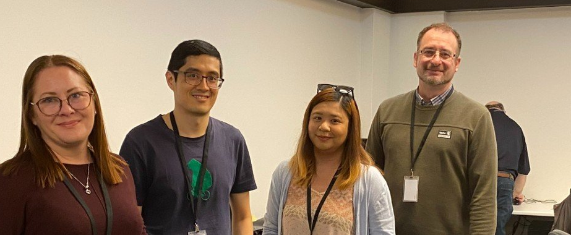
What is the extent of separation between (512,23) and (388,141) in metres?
4.12

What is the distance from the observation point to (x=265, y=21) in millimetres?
4954

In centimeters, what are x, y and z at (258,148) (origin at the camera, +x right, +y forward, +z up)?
(-19, 497, -23)

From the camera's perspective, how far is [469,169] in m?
2.72

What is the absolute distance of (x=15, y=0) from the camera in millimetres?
3073

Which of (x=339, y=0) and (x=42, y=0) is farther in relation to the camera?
(x=339, y=0)

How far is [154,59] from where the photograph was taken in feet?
12.9

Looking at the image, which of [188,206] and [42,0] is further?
[42,0]

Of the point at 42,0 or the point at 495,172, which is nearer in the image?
the point at 495,172

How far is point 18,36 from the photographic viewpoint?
10.1 feet

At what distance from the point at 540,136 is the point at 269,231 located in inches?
183

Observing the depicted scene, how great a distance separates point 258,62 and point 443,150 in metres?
2.40

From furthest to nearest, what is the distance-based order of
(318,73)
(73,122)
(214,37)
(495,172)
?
1. (318,73)
2. (214,37)
3. (495,172)
4. (73,122)

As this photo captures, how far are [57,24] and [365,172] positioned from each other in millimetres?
1784

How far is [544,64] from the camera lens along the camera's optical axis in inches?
251

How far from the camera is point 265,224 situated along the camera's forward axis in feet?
8.07

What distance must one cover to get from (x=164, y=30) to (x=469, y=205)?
6.89ft

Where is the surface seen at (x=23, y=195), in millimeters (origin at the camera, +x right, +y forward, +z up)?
(-600, 1544, -178)

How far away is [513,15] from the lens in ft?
21.2

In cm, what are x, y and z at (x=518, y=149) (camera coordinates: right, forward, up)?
(191, 569, -27)

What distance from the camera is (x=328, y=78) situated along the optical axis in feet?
19.6

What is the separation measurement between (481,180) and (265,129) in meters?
2.53

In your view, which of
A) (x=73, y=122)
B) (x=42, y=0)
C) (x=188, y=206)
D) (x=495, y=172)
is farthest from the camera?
(x=42, y=0)
